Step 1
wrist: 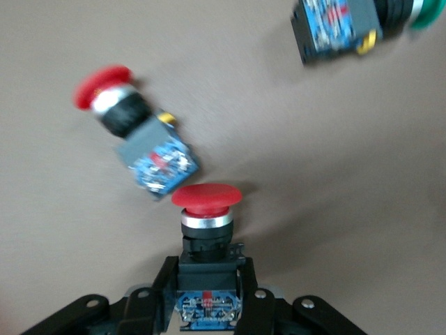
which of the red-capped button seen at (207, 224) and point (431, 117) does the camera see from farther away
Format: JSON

{"answer": "point (431, 117)"}

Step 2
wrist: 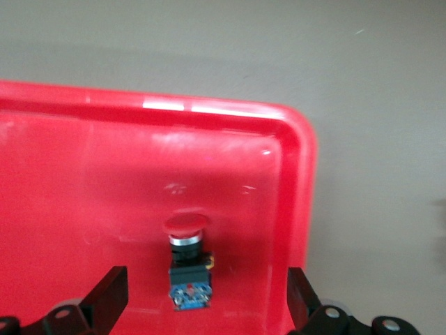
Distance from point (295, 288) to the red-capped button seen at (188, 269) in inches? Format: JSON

{"answer_in": 4.7}

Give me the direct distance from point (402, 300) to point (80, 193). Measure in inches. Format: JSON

{"answer_in": 13.1}

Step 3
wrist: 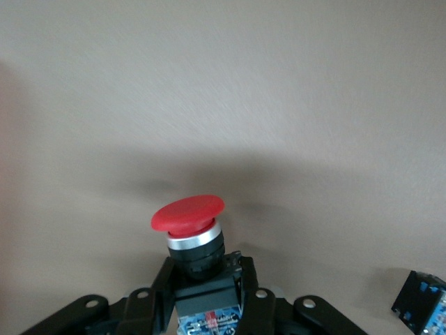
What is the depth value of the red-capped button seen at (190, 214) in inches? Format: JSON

{"answer_in": 5.1}

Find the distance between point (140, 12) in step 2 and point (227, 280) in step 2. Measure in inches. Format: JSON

{"answer_in": 10.3}

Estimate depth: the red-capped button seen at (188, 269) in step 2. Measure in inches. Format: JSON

{"answer_in": 8.9}

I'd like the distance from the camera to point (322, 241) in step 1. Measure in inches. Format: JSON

{"answer_in": 7.4}

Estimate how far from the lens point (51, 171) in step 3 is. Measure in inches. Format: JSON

{"answer_in": 7.0}

